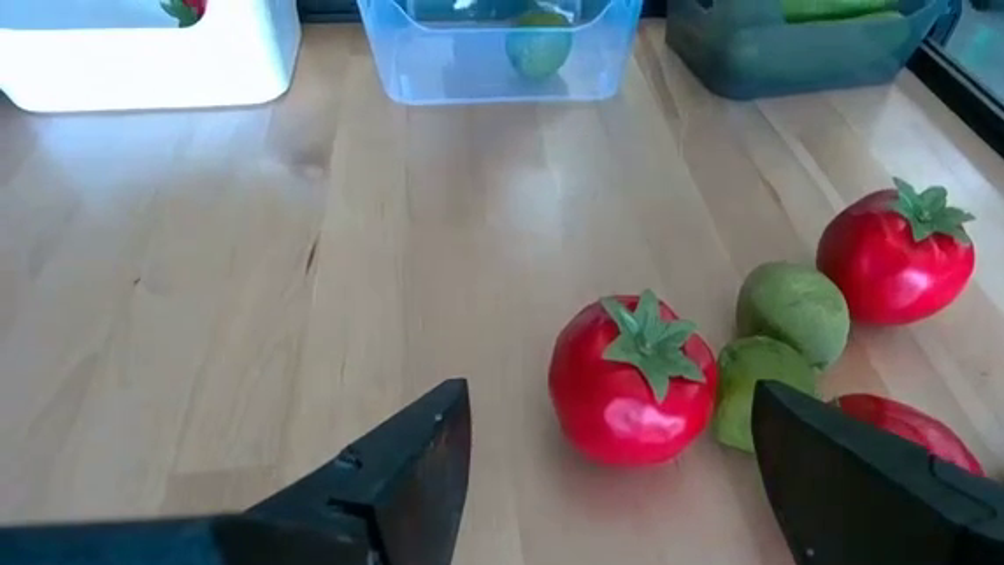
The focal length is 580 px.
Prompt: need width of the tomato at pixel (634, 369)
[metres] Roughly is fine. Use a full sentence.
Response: Measured across, the tomato at pixel (634, 369) comes to 0.07 metres.

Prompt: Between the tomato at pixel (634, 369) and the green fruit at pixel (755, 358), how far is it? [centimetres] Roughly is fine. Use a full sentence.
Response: Between the green fruit at pixel (755, 358) and the tomato at pixel (634, 369), the distance is 6 centimetres.

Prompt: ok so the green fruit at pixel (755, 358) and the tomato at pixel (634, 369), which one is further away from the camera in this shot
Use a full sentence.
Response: Measured from the camera, the farther of the green fruit at pixel (755, 358) and the tomato at pixel (634, 369) is the green fruit.

